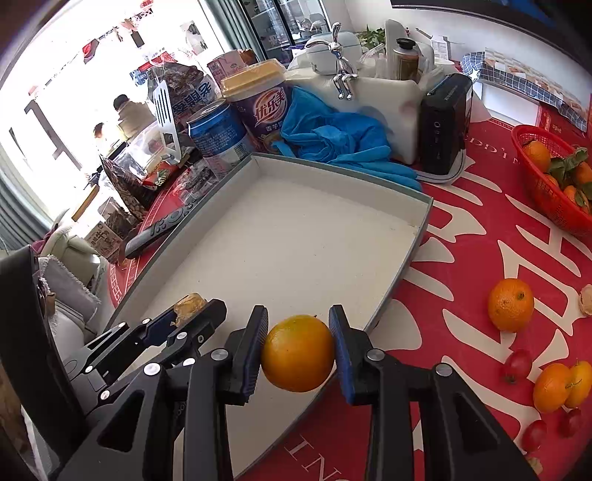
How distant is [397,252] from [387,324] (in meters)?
0.056

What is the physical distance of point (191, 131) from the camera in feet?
0.695

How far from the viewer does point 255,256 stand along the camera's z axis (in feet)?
0.671

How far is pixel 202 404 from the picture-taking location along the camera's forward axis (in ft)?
0.171

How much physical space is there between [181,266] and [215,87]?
35.9 cm

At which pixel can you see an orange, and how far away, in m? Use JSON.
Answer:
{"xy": [298, 353], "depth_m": 0.087}

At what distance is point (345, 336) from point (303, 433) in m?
0.090

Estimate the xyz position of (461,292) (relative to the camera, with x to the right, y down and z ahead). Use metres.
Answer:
(0.120, 0.029, 0.135)

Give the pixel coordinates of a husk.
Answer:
[586, 300]

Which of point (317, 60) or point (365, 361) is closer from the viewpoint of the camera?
point (365, 361)

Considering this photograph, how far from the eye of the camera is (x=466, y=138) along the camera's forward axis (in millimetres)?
222

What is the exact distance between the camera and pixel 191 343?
11.2 centimetres

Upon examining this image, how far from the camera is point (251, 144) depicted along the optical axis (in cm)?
25.2

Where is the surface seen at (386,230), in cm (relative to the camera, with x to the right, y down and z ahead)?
(7.3, -1.9, 17.9)

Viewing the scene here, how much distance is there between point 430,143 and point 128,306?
0.351 metres

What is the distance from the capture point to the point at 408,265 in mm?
148

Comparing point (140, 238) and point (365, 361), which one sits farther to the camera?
point (140, 238)

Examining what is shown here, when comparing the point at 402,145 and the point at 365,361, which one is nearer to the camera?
the point at 365,361

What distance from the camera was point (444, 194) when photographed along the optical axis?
0.610 feet
